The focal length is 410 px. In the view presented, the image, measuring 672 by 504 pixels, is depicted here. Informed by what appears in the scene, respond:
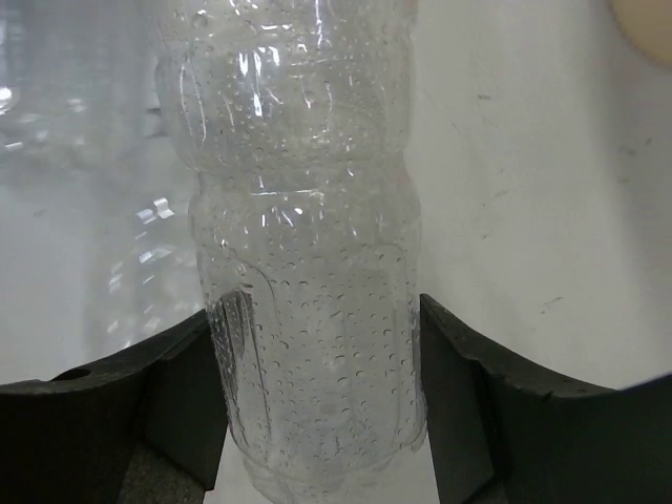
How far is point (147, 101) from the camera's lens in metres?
0.168

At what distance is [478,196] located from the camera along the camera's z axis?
0.194m

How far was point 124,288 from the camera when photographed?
19.1cm

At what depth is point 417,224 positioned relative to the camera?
0.622 feet

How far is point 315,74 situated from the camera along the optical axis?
10.6 cm

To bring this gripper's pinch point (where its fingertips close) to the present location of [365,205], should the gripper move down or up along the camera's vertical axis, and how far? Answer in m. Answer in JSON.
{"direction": "up", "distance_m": 0.031}

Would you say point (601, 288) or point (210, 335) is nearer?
point (210, 335)

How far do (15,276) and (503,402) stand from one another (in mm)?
212

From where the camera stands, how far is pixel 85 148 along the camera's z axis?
0.561ft

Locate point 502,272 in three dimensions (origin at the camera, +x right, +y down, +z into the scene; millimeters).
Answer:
(79, 12, 207)

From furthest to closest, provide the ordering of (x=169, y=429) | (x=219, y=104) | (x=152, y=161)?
(x=152, y=161)
(x=219, y=104)
(x=169, y=429)

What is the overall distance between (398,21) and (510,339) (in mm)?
165

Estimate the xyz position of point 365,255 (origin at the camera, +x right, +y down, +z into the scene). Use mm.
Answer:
(6, 2, 115)

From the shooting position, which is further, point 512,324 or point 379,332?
point 512,324

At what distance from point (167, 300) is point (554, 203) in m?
0.192

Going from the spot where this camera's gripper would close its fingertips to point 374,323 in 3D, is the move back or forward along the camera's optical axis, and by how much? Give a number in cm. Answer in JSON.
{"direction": "back", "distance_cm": 3.0}

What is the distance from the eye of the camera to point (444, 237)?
0.199 metres

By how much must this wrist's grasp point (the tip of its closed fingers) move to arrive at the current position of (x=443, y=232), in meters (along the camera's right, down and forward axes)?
(0.053, -0.027, 0.048)

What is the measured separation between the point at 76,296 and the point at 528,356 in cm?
23.2

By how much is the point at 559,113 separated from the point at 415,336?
12.8 cm

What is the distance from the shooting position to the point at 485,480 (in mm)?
75

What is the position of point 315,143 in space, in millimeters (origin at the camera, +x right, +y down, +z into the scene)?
(-8, -28, 108)

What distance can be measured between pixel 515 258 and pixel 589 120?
0.072m

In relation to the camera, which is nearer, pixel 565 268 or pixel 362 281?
pixel 362 281

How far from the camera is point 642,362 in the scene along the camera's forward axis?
23.3 cm

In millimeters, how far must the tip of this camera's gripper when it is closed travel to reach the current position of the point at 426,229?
71

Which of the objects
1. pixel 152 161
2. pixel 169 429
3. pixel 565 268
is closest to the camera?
pixel 169 429
